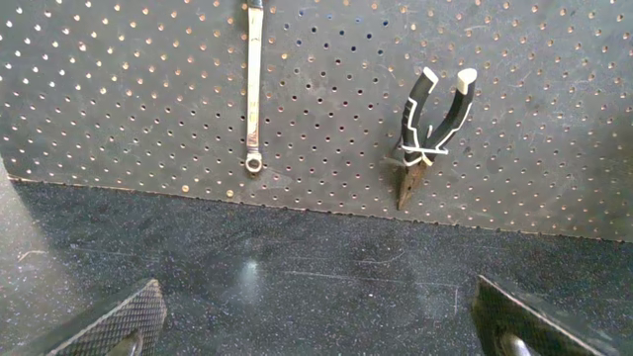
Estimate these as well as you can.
**Question:** What's the sideways correction so the jaws line up with the wrench at (253, 89), in mm? Roughly is fine.
**Answer:** Left by 72 mm

**Question:** Distance of the wrench at (253, 89) from the lens, in mm? Roughly is fine.
**Answer:** 319 mm

**Question:** Going by the picture from the wrist, should the gripper shift up or shift down to point at the wrench at (253, 89)?
**Answer:** Up

